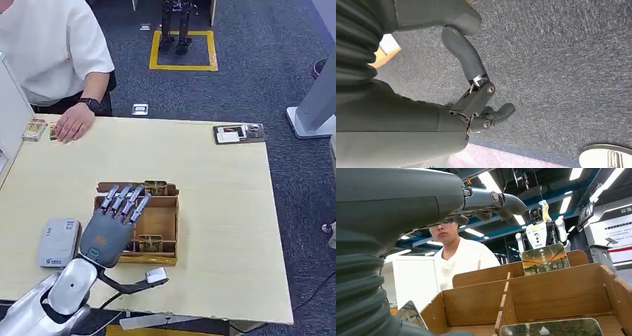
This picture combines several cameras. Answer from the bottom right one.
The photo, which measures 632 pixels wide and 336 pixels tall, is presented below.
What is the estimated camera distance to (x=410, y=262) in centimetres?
57.1

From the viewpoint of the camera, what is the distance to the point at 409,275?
0.562 m

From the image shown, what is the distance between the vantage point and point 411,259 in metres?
0.577
